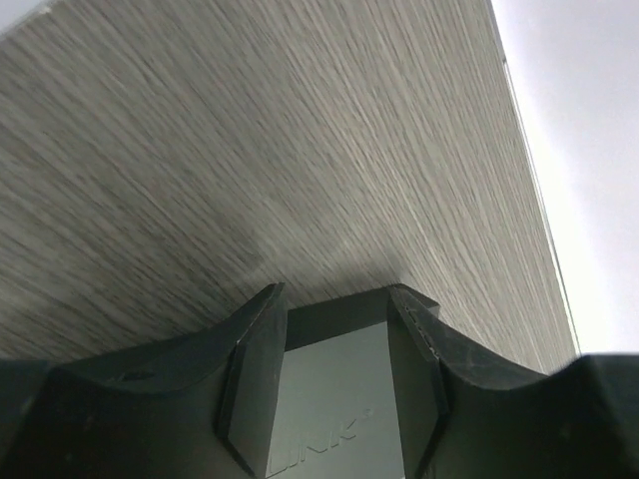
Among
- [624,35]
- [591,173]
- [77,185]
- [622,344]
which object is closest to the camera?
[77,185]

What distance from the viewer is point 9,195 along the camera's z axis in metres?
0.11

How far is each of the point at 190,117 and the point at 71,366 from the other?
0.264 ft

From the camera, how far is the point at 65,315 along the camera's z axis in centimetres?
12.6

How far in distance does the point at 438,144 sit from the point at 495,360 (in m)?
0.13

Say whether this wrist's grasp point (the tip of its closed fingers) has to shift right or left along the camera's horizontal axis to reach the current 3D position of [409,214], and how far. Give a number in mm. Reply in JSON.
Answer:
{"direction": "right", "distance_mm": 35}

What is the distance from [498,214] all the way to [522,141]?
1.57 inches

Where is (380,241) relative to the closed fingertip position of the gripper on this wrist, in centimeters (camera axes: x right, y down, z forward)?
(2.2, -1.8, 3.6)

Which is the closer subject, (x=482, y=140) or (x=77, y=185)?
(x=77, y=185)

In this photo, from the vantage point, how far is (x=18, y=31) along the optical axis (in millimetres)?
101

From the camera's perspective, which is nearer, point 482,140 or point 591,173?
point 482,140

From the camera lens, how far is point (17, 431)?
0.106 ft

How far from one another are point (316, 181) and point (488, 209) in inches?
4.34

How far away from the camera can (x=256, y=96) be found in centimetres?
13.6

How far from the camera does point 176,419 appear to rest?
5.3 centimetres

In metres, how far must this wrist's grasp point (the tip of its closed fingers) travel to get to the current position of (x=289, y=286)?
0.02

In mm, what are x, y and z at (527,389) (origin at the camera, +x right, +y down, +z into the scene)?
(21, 15, 42)

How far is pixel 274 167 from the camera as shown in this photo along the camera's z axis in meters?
0.15

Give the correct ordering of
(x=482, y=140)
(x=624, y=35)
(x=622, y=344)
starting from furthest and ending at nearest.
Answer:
(x=622, y=344)
(x=482, y=140)
(x=624, y=35)

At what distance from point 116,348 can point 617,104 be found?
226mm

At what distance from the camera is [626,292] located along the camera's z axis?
0.927 ft

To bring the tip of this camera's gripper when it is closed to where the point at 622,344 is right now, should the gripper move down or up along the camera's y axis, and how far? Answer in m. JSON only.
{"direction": "down", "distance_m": 0.067}

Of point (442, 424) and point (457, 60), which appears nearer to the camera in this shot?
point (442, 424)

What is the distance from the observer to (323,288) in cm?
17.6

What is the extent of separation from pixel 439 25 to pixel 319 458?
0.17 m

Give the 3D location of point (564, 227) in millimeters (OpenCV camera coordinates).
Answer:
(159, -8, 270)

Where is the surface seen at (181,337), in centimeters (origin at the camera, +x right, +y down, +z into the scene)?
(-4.6, 3.3, 14.6)
